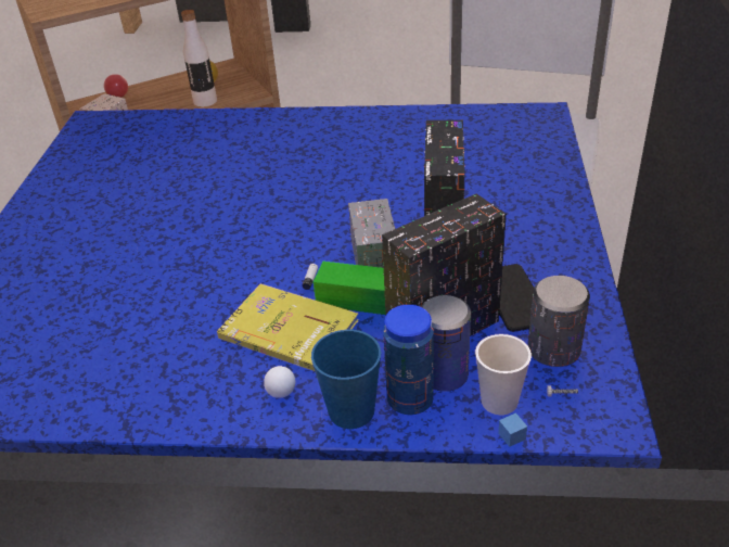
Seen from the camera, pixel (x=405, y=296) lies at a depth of 105 cm.
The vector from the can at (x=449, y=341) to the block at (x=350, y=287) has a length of 22 cm.
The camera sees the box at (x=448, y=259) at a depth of 105 cm.
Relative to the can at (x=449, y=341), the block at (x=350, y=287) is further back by 17 cm.
